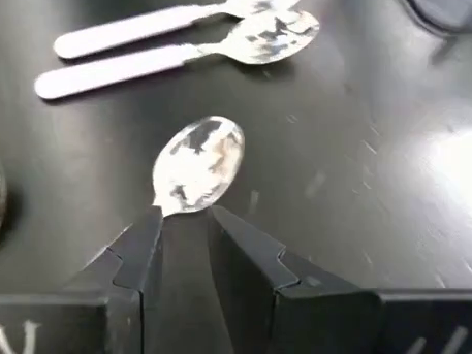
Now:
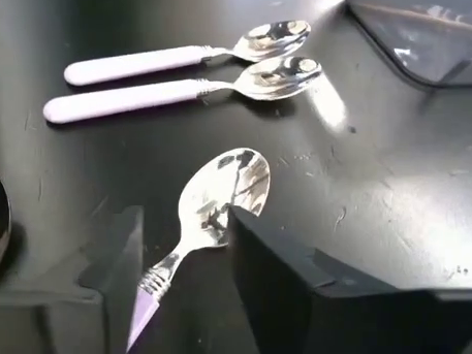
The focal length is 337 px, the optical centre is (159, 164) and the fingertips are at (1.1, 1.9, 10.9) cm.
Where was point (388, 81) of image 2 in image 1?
[402, 30]
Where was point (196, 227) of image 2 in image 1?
[167, 194]
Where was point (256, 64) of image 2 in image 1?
[244, 25]
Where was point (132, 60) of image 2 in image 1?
[119, 28]
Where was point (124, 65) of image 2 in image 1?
[112, 35]
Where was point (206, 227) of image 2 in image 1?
[174, 195]
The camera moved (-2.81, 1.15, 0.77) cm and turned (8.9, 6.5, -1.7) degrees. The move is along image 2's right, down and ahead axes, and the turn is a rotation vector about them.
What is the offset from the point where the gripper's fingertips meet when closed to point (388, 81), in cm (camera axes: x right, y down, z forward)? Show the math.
Same point in image 1: (402, 30)
Lens distortion: small
With the camera's turn undone = (402, 30) rotated by (-8.9, -6.5, 1.7) degrees = (342, 100)
Shift in x = 342 - 388 = -46 px
Pixels from centre = 342 - 159 = 183 px
Depth = (focal length · move right - pixels from centre · move ahead) / shift = (337 · (-2.81) - 183 · 0.77) / (-46) = (-946.97 - 140.91) / (-46) = -1087.88 / (-46) = 23.6 cm
Right of the camera ≈ 16.2 cm
Down from the camera ≈ -6.0 cm
From the fingertips = (right, down, depth) - fingertips = (16.2, -6.0, 23.6) - (1.1, 1.9, 10.9) = (15.1, -7.9, 12.7) cm
Between the fingers? no
